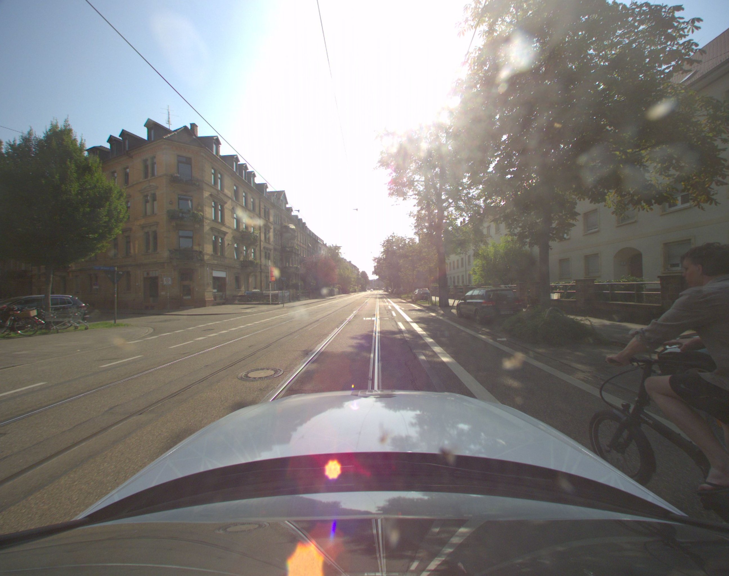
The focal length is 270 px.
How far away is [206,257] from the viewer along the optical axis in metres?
27.4

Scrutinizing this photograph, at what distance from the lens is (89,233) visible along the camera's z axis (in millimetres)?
13613

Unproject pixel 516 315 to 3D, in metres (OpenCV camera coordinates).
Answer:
(4.90, 0.96, 9.08)

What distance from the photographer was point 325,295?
58.6m

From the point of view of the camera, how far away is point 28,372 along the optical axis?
20.1 ft

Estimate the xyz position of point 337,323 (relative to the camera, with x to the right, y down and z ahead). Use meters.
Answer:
(-1.56, 1.78, 13.39)

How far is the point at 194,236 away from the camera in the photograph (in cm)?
2641

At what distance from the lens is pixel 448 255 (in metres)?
22.1

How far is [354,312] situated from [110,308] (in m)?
28.1

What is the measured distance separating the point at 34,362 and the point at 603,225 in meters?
26.9

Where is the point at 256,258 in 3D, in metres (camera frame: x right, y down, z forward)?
(-16.28, -3.99, 39.22)

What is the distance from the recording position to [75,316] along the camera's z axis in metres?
11.9

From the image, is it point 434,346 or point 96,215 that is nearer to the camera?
point 434,346

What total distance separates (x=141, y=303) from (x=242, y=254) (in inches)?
440

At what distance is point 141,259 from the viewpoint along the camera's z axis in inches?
1036

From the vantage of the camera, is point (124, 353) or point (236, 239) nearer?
point (124, 353)

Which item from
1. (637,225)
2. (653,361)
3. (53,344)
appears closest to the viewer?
(653,361)

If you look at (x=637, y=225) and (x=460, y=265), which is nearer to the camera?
(x=637, y=225)

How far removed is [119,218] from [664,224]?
27.2 metres

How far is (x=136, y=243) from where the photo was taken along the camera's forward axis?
26761 millimetres

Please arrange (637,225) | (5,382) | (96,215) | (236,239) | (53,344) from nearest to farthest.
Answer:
(5,382)
(53,344)
(96,215)
(637,225)
(236,239)

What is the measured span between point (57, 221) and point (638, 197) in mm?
20459

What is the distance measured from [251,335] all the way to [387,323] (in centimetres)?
589
